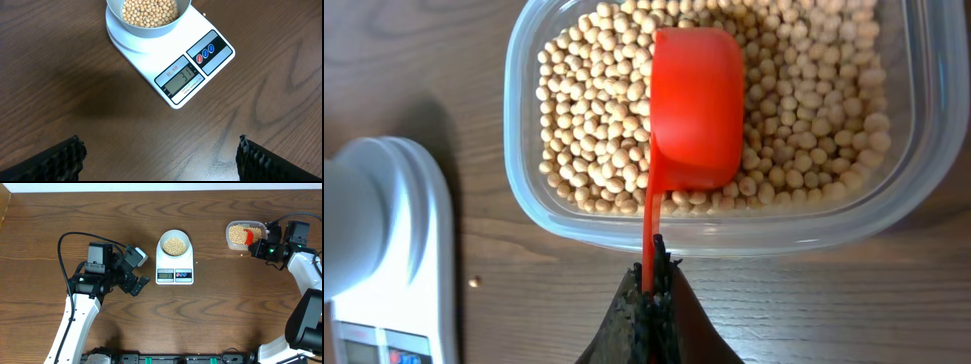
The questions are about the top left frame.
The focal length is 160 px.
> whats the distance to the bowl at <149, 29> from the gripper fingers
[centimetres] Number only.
16.7
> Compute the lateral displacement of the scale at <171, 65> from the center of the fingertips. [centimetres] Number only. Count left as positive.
-1.5
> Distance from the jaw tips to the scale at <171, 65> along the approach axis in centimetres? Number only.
18.8
